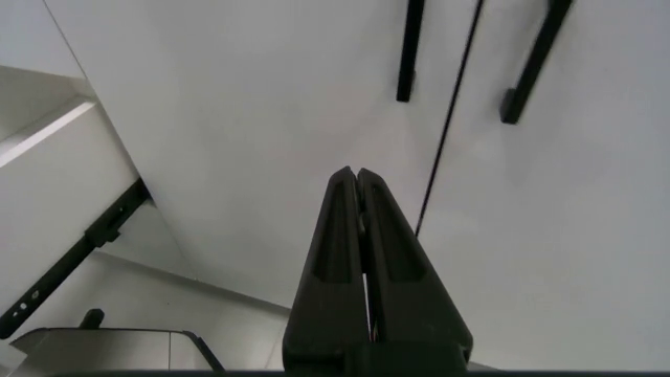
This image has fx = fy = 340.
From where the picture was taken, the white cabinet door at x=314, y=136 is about 0.333 metres away.
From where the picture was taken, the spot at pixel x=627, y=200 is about 0.285 metres away.
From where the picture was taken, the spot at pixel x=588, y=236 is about 0.327 metres away.
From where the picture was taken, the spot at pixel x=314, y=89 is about 0.291 metres away.
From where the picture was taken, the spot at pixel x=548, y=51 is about 0.195 metres away.
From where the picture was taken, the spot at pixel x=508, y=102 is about 0.240 metres away.
